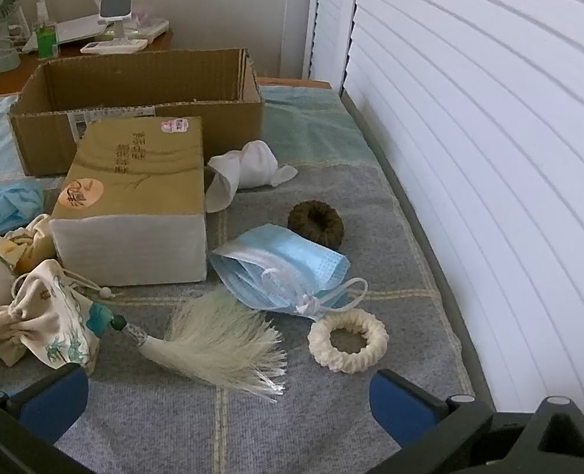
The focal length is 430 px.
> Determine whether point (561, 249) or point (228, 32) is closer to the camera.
point (561, 249)
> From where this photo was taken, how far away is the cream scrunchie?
26.0 centimetres
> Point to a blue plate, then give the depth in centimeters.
not in the image
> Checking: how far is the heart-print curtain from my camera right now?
not visible
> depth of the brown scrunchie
32.3 centimetres
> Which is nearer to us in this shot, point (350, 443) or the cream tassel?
point (350, 443)
